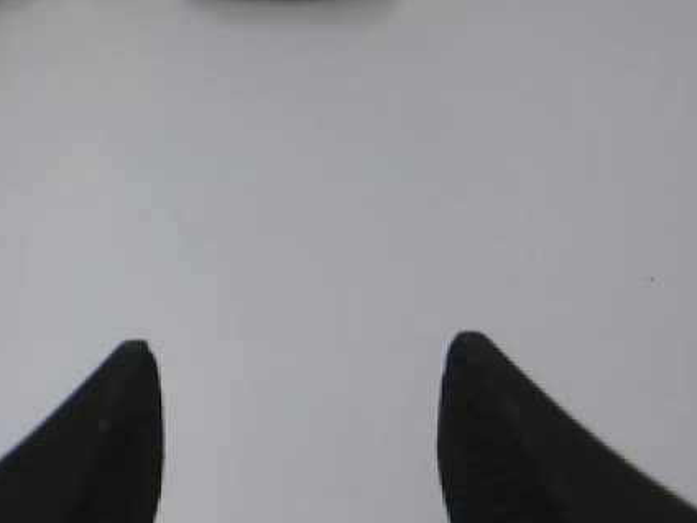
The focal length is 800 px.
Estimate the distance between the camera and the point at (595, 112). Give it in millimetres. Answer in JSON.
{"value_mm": 460}

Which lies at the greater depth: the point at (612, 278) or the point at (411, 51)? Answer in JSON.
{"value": "point at (411, 51)"}

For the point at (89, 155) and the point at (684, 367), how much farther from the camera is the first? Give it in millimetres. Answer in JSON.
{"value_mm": 72}

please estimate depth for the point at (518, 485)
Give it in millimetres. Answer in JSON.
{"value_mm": 88}

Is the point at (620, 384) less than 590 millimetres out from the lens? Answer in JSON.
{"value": true}

